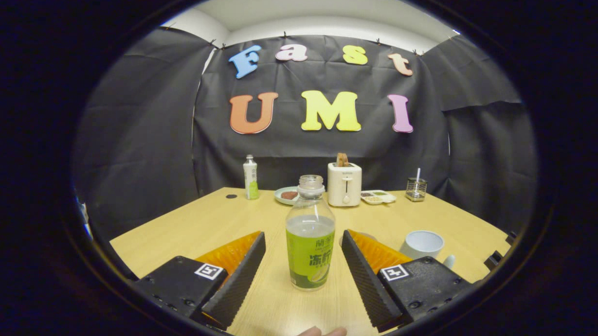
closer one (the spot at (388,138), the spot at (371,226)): spot at (371,226)
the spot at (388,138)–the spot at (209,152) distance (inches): 44
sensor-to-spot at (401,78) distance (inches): 29
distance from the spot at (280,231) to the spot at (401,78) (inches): 50
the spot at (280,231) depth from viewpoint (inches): 15
